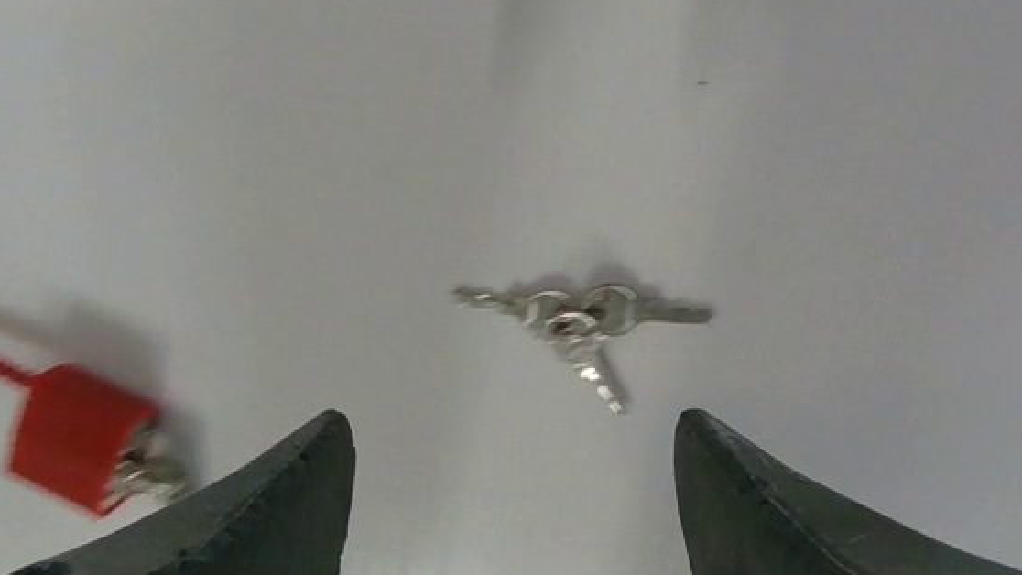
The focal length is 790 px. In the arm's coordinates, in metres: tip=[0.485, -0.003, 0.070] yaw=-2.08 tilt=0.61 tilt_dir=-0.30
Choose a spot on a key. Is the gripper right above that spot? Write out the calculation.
Key: at (623, 310)
Spot straight below the gripper: (545, 335)
Gap right in the picture ≈ 0.020 m
Gap up in the picture ≈ 0.007 m
Picture right, in the arm's axes = (cos(yaw), sin(yaw)) = (cos(-2.08), sin(-2.08)) = (-0.487, -0.873)
Picture up, in the arm's axes = (-sin(yaw), cos(yaw)) = (0.873, -0.487)
Move = gap right × picture right + gap up × picture up = 0.020 × (-0.487, -0.873) + 0.007 × (0.873, -0.487) = (-0.004, -0.021) m
New position = tip + move = (0.485, -0.003) + (-0.004, -0.021) = (0.481, -0.024) m
Distance to move = √((-0.004)² + (-0.021)²) = 0.021 m
Lined up (within 0.02 m)? 0.021 ≥ 0.02, so no
